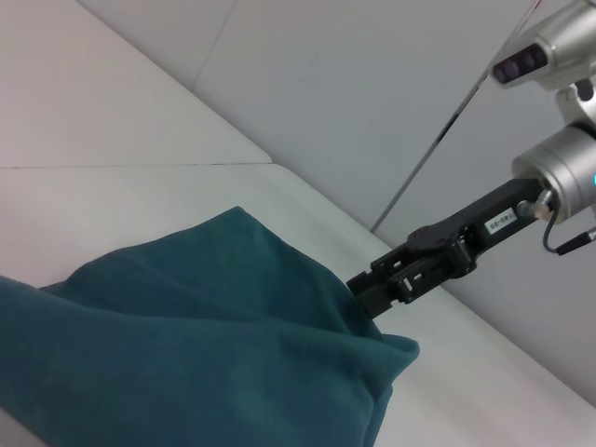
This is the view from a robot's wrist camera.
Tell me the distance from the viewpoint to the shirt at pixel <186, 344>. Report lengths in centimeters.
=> approx. 37 centimeters
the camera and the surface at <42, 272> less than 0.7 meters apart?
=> yes
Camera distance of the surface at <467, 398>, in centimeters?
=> approx. 54 centimeters
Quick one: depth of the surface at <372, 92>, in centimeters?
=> approx. 79 centimeters
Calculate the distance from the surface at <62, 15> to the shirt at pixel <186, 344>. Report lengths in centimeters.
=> approx. 71 centimeters
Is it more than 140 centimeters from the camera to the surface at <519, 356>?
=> no
